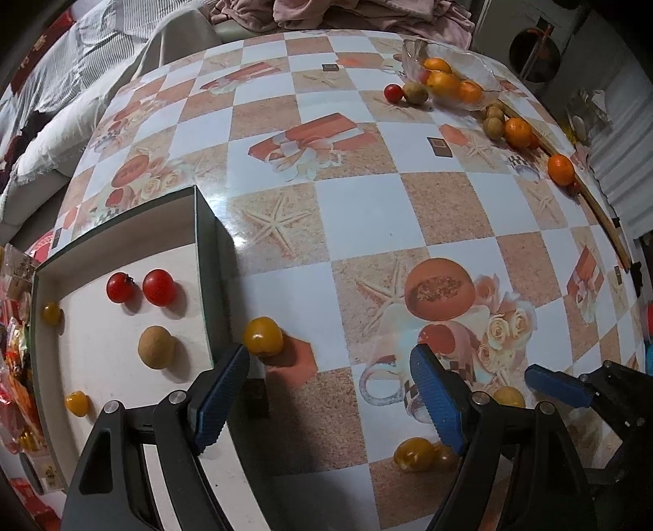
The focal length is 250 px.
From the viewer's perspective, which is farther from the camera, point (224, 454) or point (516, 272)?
point (516, 272)

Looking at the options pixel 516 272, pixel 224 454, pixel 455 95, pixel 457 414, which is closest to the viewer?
pixel 457 414

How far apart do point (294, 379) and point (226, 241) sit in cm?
9.9

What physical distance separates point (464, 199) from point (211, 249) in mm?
189

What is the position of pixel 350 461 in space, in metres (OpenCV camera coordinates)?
(0.013, 0.108, 0.120)

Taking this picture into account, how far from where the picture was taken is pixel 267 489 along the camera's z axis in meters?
0.10

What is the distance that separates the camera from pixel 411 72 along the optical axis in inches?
7.66

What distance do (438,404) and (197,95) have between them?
14.28 inches

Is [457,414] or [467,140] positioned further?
[467,140]

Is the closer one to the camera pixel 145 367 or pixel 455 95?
pixel 145 367

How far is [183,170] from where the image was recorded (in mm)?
177

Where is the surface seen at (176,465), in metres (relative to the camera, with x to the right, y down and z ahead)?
(-0.038, 0.046, 0.041)

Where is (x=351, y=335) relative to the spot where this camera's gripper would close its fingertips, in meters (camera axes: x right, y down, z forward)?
(0.013, -0.002, 0.012)

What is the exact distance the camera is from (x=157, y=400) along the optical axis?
0.12 m

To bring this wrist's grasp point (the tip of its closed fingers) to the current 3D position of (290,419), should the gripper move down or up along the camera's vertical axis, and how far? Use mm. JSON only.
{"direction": "down", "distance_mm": 45}

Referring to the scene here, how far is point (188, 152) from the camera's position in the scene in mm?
184

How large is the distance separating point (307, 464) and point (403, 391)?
72 mm

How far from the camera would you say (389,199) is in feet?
0.56

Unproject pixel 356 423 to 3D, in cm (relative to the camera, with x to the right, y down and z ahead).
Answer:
(1.6, 8.3, 12.8)

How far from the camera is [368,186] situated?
0.17 m

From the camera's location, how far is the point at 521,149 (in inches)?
8.02

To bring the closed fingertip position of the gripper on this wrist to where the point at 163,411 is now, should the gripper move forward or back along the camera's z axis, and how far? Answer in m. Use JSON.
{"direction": "back", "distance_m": 0.072}

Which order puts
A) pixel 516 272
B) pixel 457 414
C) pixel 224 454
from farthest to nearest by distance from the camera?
pixel 516 272, pixel 224 454, pixel 457 414

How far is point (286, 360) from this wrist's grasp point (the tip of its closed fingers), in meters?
0.03

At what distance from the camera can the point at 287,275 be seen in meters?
0.15

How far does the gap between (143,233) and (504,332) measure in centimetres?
27.0

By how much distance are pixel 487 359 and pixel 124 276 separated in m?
0.25
